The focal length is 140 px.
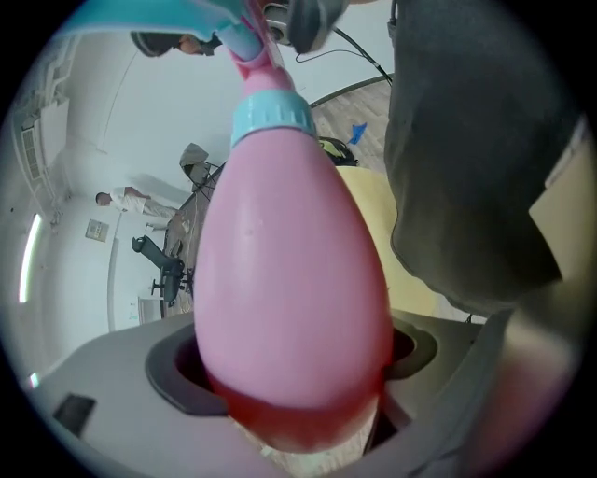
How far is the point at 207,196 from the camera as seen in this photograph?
2700 mm

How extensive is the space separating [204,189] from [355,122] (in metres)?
3.217

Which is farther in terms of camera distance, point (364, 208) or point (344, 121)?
point (344, 121)

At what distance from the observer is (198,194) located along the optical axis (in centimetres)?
301.2

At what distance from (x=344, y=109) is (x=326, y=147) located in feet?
4.308

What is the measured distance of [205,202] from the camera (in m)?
2.739

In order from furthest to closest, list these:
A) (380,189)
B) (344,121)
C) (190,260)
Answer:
(190,260) > (344,121) > (380,189)

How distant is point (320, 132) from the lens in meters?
1.720

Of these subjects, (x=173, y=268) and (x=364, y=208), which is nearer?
(x=364, y=208)

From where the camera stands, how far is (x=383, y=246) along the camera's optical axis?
0.380 metres

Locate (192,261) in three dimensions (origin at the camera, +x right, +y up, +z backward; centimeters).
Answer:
(-215.3, -48.7, -246.6)

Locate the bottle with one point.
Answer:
(289, 261)

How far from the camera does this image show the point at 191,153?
1.733 metres

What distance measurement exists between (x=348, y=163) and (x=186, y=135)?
9.054ft

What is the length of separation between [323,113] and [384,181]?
7.277 feet

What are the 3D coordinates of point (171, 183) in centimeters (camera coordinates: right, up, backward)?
(-297.5, 128.3, -251.5)

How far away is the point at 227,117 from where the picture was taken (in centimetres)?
176.5

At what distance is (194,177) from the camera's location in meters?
1.902
